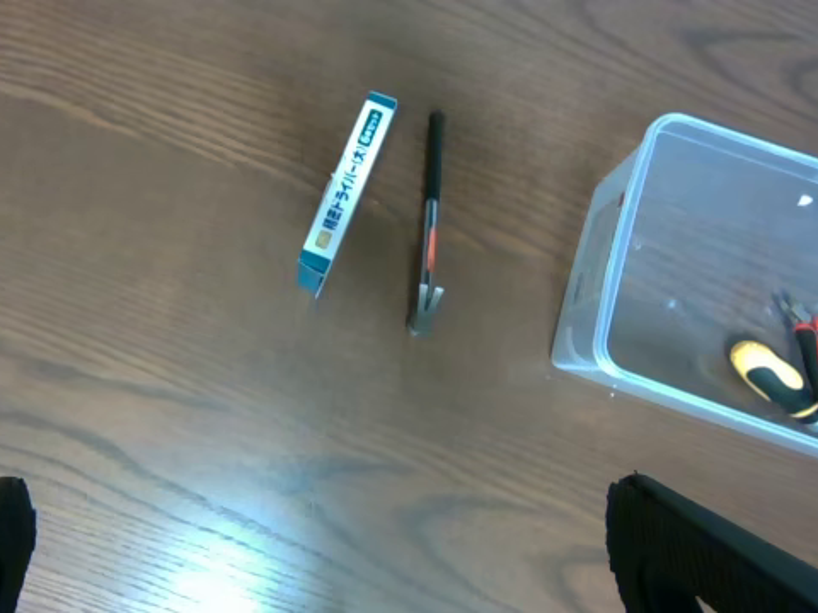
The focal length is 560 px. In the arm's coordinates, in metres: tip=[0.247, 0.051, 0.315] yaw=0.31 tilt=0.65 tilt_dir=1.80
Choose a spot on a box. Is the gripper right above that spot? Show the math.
Box: pixel (345, 186)
Spot straight below the gripper: (307, 434)
Error right in the image ≈ 0.022 m
Error up in the image ≈ 0.164 m
Image right, in the arm's axes = (cos(yaw), sin(yaw)) = (cos(0.31), sin(0.31)) = (0.952, 0.305)
Image up, in the arm's axes = (-sin(yaw), cos(yaw)) = (-0.305, 0.952)
Move = error right × image right + error up × image up = 0.022 × (0.952, 0.305) + 0.164 × (-0.305, 0.952) = (-0.029, 0.163) m
Target = tip + move = (0.247, 0.051) + (-0.029, 0.163) = (0.218, 0.214) m
Distance to move = √((-0.029)² + 0.163²) = 0.166 m
Lined up (within 0.02 m)? 0.166 ≥ 0.02, so no
